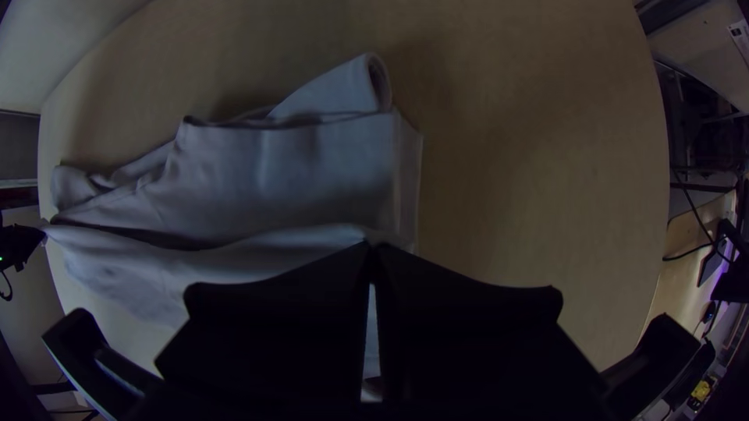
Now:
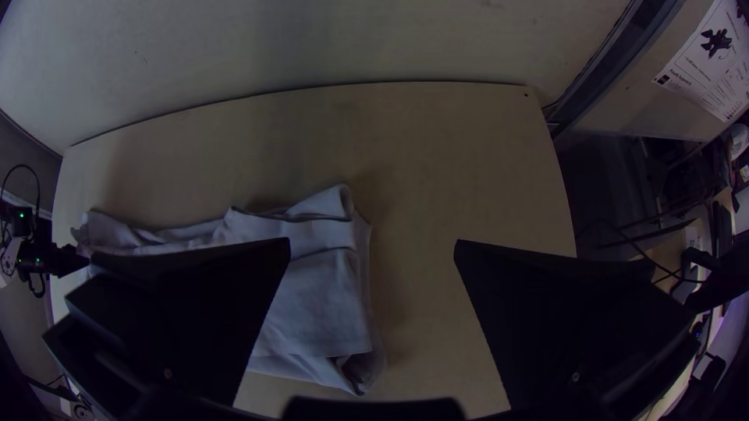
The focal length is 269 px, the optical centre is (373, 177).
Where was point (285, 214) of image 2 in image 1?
[267, 117]
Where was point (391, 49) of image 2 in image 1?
out of view
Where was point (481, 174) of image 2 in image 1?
[583, 66]
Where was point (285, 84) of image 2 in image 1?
out of view
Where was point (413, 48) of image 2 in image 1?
out of view
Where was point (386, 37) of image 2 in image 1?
out of view
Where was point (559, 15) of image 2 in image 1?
out of view
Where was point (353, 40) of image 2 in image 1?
out of view
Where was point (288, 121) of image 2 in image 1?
out of view
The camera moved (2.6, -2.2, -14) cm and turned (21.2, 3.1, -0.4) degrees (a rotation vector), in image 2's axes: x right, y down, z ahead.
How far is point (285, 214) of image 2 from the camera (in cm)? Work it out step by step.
Same point in image 1: (267, 117)
Lens distortion: too large to triangulate
Depth by eye: about 30.5 cm
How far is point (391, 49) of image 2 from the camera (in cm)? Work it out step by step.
Same point in image 1: out of view, so can't triangulate
Depth by eye: about 33.8 cm
